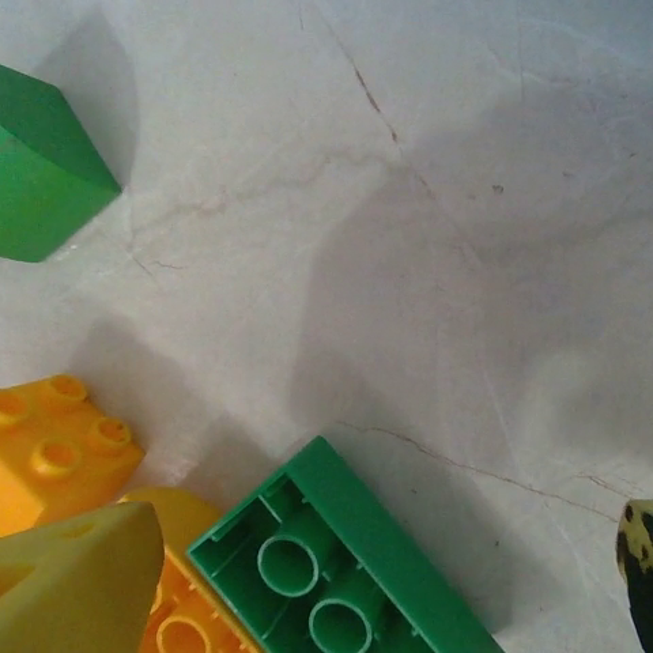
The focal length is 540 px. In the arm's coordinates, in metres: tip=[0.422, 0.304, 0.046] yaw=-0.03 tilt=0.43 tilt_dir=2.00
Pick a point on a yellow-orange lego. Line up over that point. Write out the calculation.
Yellow-orange lego: at (40, 456)
Going straight down, the gripper lands at: (413, 474)
Error right in the picture ≈ -0.075 m
Error up in the picture ≈ 0.009 m
Picture right, in the arm's axes = (cos(yaw), sin(yaw)) = (cos(-0.03), sin(-0.03)) = (1.000, -0.030)
Picture up, in the arm's axes = (-sin(yaw), cos(yaw)) = (0.030, 1.000)
Move = error right × picture right + error up × picture up = -0.075 × (1.000, -0.030) + 0.009 × (0.030, 1.000) = (-0.075, 0.011) m
New position = tip + move = (0.422, 0.304) + (-0.075, 0.011) = (0.347, 0.315) m
Distance to move = √((-0.075)² + 0.011²) = 0.076 m
Already lined up (within 0.02 m)? 0.076 ≥ 0.02, so no
